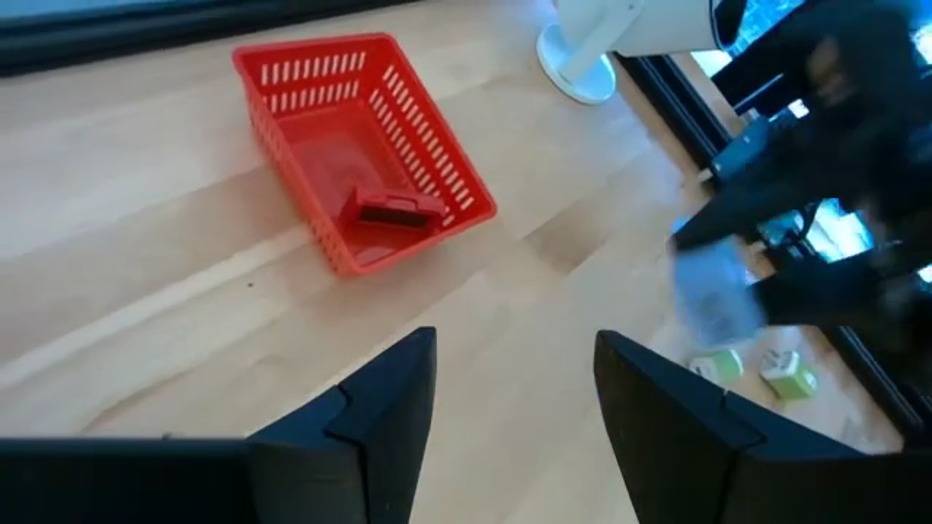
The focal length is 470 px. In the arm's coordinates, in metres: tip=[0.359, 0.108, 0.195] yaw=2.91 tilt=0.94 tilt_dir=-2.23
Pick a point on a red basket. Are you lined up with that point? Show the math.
Red basket: pixel (351, 128)
Going straight down, the gripper lands at: (315, 441)
Offset right in the picture ≈ -0.009 m (as if seen from straight overhead; perspective puts the point's pixel right of the landing spot)
Offset up in the picture ≈ 0.221 m
Picture right, in the arm's axes = (cos(yaw), sin(yaw)) = (cos(2.91), sin(2.91)) = (-0.973, 0.230)
Picture up, in the arm's axes = (-sin(yaw), cos(yaw)) = (-0.230, -0.973)
Move = offset right × picture right + offset up × picture up = -0.009 × (-0.973, 0.230) + 0.221 × (-0.230, -0.973) = (-0.042, -0.217) m
New position = tip + move = (0.359, 0.108) + (-0.042, -0.217) = (0.317, -0.109) m
Length of the move = √((-0.042)² + (-0.217)²) = 0.221 m
Lined up (within 0.02 m)? 0.221 ≥ 0.02, so no
